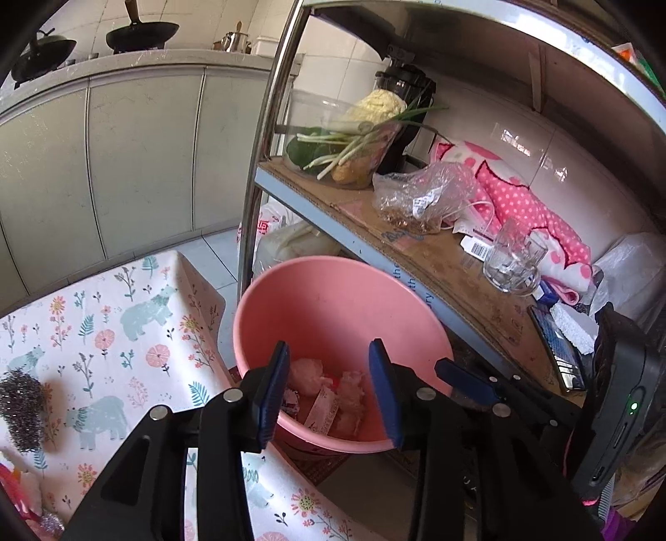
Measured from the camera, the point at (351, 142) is 0.374 metres away.
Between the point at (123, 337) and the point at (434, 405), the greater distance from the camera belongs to the point at (123, 337).
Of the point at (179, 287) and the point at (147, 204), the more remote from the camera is the point at (147, 204).
